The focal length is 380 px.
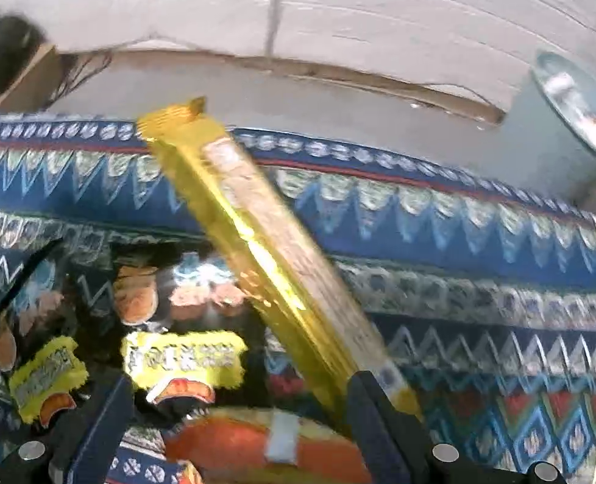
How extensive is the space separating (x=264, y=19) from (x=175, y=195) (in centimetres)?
62.1

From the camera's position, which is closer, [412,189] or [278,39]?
[412,189]

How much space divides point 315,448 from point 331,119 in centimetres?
70.5

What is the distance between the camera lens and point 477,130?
2.514ft

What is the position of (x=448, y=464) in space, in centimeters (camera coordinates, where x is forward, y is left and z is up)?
(6.9, -3.6, -4.8)

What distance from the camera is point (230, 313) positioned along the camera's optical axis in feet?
0.605

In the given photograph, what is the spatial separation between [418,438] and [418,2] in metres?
0.725

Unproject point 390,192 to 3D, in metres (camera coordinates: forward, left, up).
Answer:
(0.224, -0.057, 0.030)

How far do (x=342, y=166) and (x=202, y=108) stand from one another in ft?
0.297

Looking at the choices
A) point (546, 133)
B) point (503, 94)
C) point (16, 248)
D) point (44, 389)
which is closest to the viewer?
point (44, 389)

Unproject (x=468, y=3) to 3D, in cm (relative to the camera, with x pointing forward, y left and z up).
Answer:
(53.7, -32.9, 44.0)

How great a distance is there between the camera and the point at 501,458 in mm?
175

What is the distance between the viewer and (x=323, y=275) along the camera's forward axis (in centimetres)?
17.7

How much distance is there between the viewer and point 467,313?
210 mm

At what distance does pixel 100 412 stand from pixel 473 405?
19.9 cm

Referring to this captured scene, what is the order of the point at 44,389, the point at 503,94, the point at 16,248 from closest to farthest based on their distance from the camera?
1. the point at 44,389
2. the point at 16,248
3. the point at 503,94

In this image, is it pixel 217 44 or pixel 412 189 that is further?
pixel 217 44

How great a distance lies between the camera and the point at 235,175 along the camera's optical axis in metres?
0.183

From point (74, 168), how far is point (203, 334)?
0.153 m

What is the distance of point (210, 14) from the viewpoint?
67.2 cm

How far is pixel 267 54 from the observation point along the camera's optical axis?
759 millimetres

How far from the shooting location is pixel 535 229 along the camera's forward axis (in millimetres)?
216

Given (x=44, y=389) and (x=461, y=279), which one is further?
(x=461, y=279)
